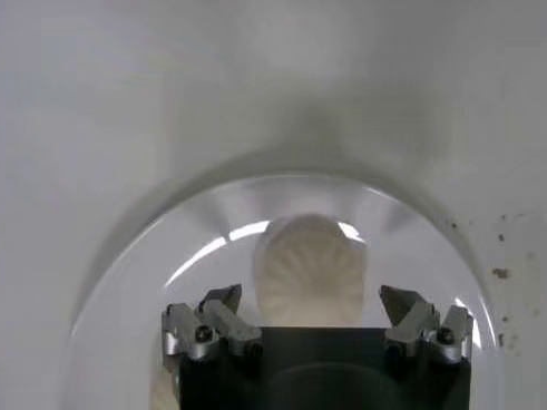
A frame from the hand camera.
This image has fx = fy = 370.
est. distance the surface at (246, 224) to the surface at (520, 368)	10.2 inches.
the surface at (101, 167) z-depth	10.6 inches.
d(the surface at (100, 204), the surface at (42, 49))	4.7 inches.
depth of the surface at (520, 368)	11.5 inches.
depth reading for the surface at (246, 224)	10.5 inches.
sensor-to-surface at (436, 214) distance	11.3 inches.
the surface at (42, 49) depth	10.6 inches.
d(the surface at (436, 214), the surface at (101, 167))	10.2 inches.
